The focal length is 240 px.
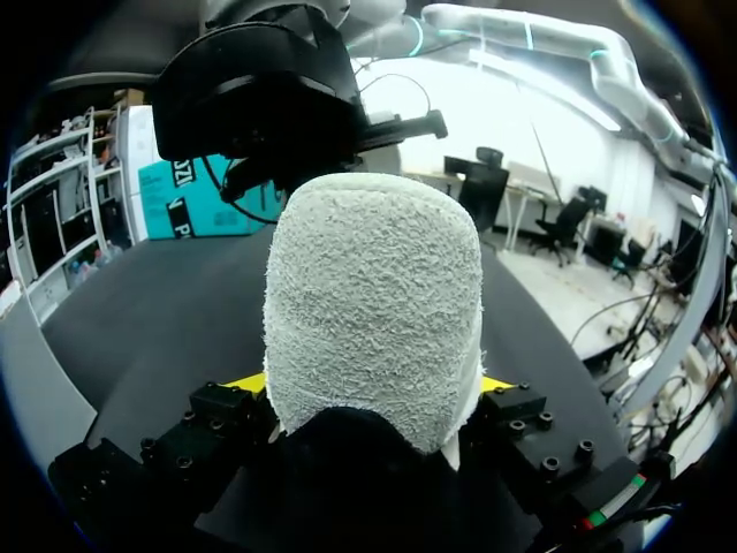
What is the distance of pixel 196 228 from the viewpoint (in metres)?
0.343

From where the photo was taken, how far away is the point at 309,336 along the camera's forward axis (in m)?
0.061

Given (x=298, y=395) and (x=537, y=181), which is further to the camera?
(x=537, y=181)

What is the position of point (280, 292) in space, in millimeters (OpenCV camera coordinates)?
(-25, 2, 64)

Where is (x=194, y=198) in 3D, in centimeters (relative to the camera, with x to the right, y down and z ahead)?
(-29.9, -14.4, 31.4)

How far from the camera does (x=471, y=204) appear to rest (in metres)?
2.038

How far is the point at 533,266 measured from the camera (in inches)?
89.52

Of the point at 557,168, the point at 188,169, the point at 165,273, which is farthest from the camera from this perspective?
the point at 557,168

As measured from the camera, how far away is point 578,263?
2603 millimetres

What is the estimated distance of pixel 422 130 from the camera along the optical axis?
0.098 meters

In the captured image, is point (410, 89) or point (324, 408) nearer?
point (324, 408)

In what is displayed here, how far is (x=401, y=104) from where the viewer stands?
2.358 metres

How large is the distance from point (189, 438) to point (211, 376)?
9.7 centimetres

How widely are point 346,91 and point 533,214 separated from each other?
12.106ft

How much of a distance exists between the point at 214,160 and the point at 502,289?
441 mm

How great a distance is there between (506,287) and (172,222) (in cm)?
54.9

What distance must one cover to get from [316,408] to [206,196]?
1.316ft

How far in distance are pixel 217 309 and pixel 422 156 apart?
10.121 ft

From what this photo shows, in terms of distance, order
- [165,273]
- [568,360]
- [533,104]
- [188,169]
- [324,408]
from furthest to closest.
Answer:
[533,104], [188,169], [165,273], [568,360], [324,408]

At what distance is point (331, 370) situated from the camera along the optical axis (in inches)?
2.36

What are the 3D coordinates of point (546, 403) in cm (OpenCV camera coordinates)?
(11.7, 8.0, 11.6)

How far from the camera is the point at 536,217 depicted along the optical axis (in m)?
2.800

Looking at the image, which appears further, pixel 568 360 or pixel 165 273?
pixel 165 273
